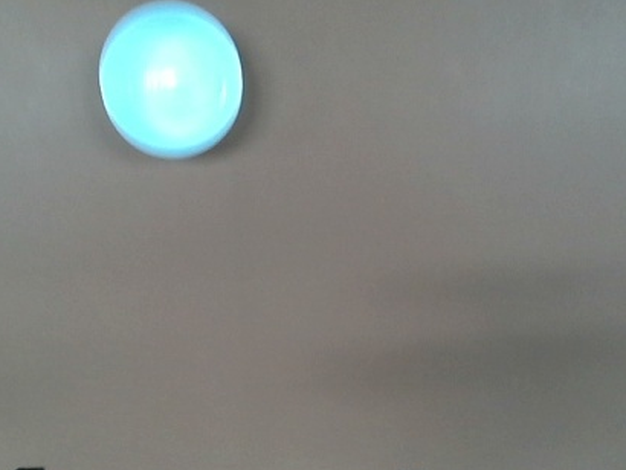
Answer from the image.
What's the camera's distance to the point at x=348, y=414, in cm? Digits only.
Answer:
59.5
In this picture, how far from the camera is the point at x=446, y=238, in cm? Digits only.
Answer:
58.0
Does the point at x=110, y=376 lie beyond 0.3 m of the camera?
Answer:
Yes
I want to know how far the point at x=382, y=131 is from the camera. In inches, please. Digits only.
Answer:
22.2
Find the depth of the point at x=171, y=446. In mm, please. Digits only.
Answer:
585
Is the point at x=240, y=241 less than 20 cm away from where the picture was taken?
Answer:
No
